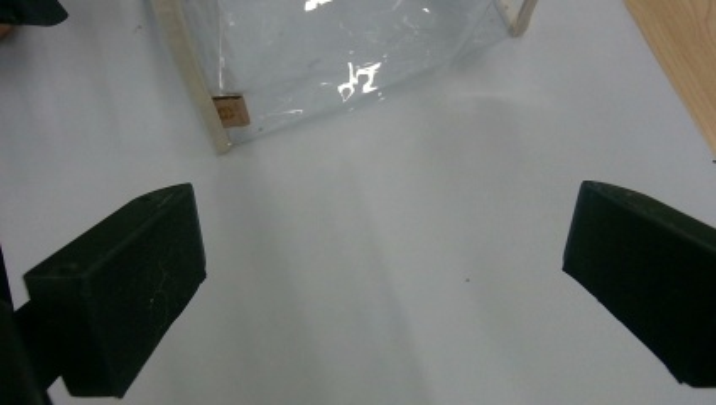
[request] The point at (141, 81) to the point at (39, 223), how far (metres)? Roughly is fine. Digits only.
[reply] 0.12
[request] Estimate how far from the lens the point at (250, 299) is. Give it in metres. Roughly is fine. Digits only.
[reply] 0.25
[request] Find the distance between the point at (139, 120) and the camera. Give it in metres. Roughly is fine. Digits only.
[reply] 0.27
[request] Compute the depth of the point at (200, 21) in camera coordinates. Give it in metres. Roughly is fine. Digits only.
[reply] 0.28
[request] Could you estimate how far the point at (39, 223) is from the camera (metres)? Roughly is fine. Digits only.
[reply] 0.25
[request] How far is the point at (141, 81) from me, looking through this camera (metres)? Roughly is fine. Digits only.
[reply] 0.27
[request] What distance is the point at (255, 39) from the camera at (metres)? Roughly is fine. Digits only.
[reply] 0.28
[request] Could you work out the distance between the point at (255, 39) and the point at (200, 21) (metres)? Roughly is fine. Digits only.
[reply] 0.05
